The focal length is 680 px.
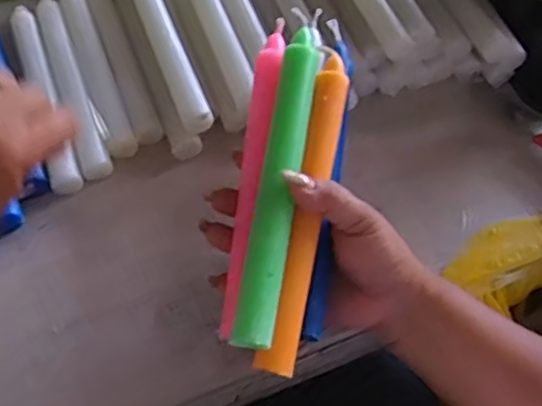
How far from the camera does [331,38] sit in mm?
484

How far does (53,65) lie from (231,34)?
14.6 cm

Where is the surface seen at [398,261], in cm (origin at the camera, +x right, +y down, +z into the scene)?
(7.8, 3.6, 41.8)

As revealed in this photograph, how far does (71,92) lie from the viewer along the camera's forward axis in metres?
0.539

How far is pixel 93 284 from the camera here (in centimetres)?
47.3

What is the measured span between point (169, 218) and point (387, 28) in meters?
0.227

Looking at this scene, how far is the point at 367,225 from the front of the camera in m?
0.408

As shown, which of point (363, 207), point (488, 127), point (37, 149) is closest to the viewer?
point (37, 149)

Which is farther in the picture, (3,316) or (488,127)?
(488,127)

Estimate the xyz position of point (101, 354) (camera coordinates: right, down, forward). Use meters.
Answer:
(-0.110, 0.098, 0.445)

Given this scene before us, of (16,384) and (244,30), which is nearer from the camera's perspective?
(16,384)

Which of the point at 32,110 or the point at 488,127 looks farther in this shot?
the point at 488,127

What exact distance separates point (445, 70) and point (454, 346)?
247mm

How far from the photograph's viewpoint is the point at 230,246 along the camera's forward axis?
416 mm

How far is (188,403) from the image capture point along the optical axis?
0.446 meters

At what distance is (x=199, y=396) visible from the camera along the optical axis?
44.8 centimetres

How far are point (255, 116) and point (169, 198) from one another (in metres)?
0.111

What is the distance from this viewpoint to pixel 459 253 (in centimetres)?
48.7

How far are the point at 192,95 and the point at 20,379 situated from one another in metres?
0.231

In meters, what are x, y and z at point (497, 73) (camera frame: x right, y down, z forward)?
(0.185, -0.106, 0.554)

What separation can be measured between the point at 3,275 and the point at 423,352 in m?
0.284

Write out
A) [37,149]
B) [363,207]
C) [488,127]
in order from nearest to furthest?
[37,149] → [363,207] → [488,127]

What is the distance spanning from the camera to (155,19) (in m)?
0.562
